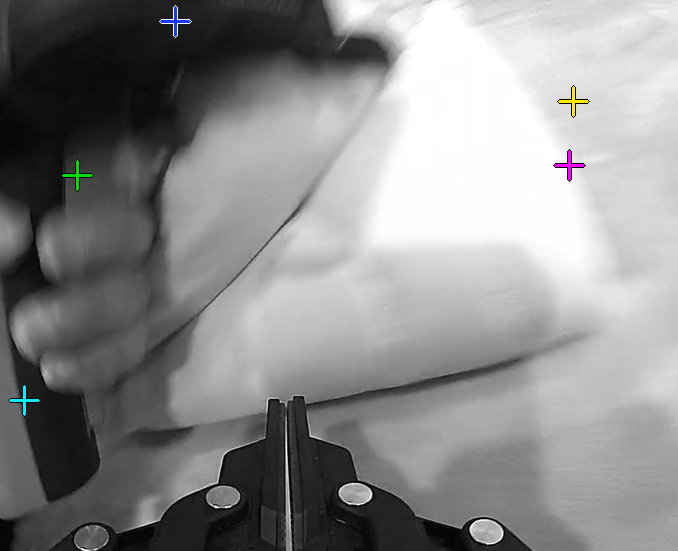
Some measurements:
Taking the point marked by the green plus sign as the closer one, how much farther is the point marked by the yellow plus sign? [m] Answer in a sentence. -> The gap is 0.112 meters.
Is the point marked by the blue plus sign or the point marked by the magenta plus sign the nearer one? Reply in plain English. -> Should be the point marked by the blue plus sign.
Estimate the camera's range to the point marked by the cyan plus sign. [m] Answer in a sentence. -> The point marked by the cyan plus sign sits about 0.089 meters away.
